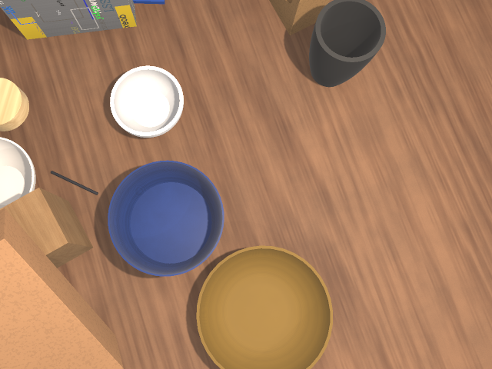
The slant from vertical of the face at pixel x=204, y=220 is 90 deg.
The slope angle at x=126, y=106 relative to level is 43 deg.
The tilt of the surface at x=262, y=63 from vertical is 90 deg.
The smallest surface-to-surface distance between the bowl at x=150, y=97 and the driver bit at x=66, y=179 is 3 inches.
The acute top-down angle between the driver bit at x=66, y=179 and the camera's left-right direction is 25 deg.
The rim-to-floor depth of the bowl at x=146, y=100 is 1 inch.
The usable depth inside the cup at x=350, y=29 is 4 inches.
